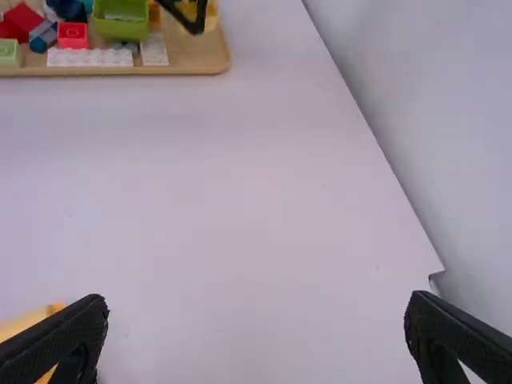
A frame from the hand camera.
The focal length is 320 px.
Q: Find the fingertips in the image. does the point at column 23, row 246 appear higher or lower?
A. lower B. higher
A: B. higher
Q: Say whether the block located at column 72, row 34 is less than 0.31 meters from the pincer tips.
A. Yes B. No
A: B. No
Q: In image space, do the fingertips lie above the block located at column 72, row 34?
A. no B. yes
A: A. no
